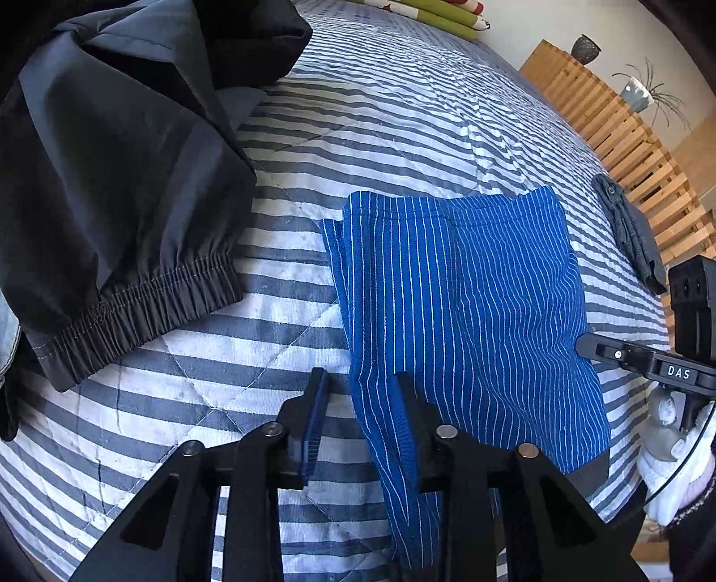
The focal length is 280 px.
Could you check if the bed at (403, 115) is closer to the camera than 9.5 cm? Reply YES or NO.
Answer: NO
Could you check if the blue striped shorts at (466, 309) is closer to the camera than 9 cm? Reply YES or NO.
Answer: NO
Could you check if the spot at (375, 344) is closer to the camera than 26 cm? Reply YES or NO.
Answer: YES
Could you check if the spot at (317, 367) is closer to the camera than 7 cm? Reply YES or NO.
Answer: NO
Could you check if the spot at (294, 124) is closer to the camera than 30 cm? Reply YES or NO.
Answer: YES
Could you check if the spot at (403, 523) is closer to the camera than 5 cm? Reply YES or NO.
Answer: NO
